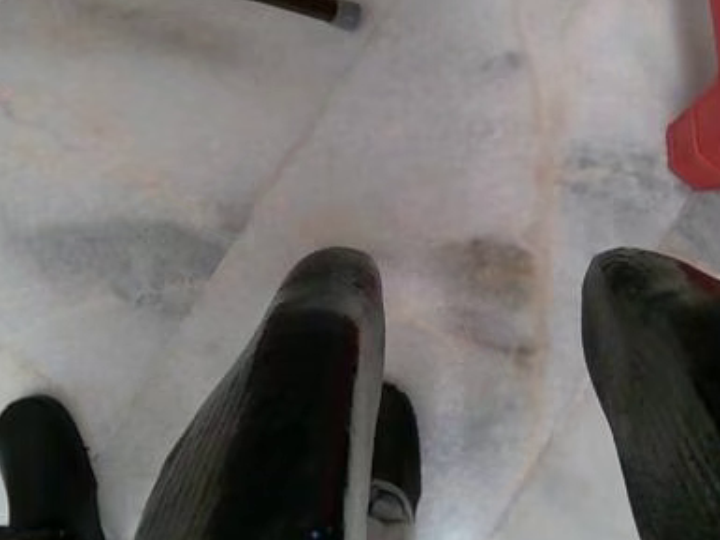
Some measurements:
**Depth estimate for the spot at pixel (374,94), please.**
From the viewpoint of this photo, the spot at pixel (374,94) is 67.7 cm away.

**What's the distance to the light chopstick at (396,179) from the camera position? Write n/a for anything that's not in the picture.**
n/a

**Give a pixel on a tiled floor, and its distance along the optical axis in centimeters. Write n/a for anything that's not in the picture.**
(148,152), 68.7 cm

